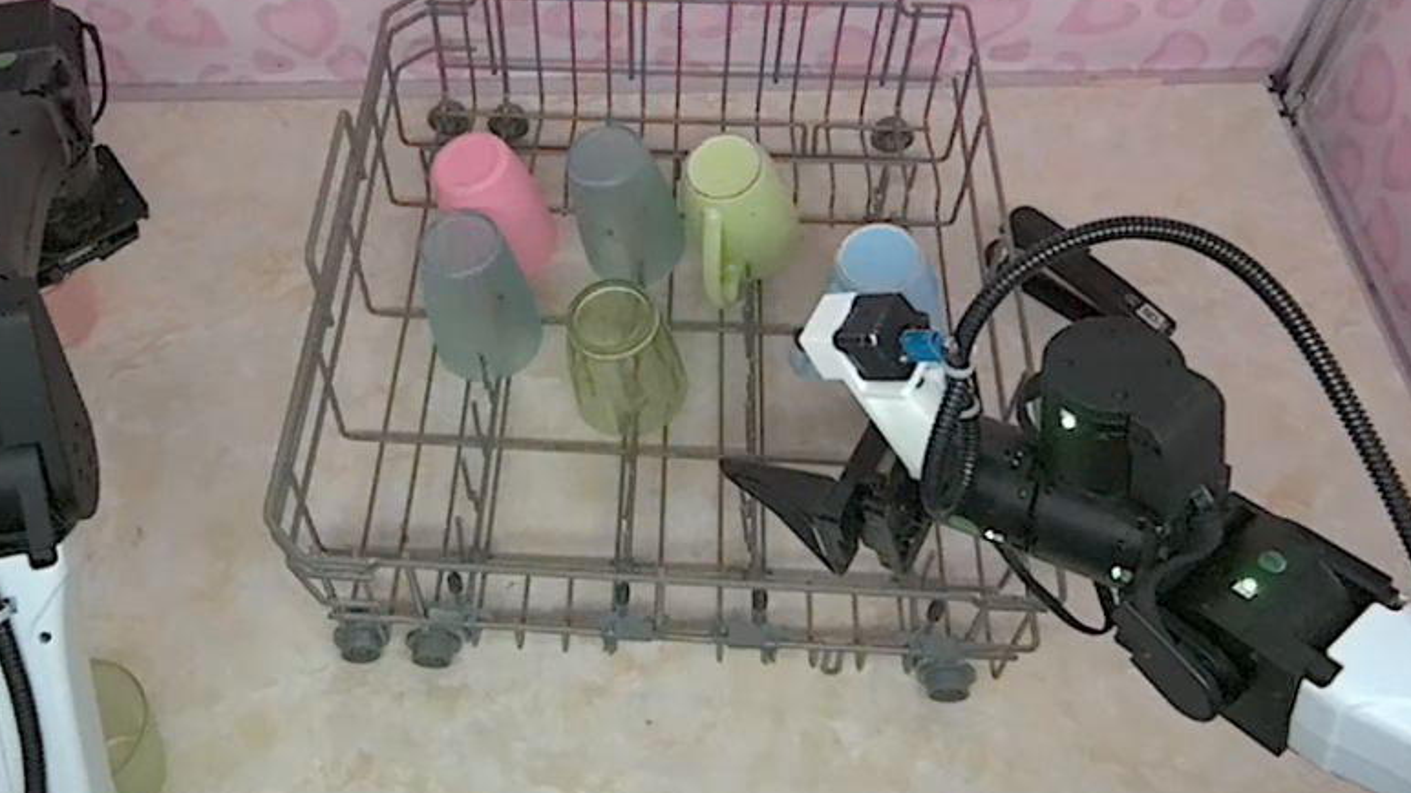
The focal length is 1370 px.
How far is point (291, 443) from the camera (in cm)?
85.8
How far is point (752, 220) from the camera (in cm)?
97.3
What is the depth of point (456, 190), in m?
0.994
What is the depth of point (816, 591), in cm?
88.5
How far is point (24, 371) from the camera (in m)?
0.625
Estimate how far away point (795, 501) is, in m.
0.654
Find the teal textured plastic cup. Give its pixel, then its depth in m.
(629, 222), 1.011 m
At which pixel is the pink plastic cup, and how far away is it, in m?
(479, 172), 0.982 m
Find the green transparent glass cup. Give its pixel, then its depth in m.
(622, 359), 0.909 m
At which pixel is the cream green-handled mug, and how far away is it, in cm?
(741, 207), 97.0 cm
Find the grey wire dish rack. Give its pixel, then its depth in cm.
(585, 212), 101.7 cm
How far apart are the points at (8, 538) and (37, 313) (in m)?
0.113
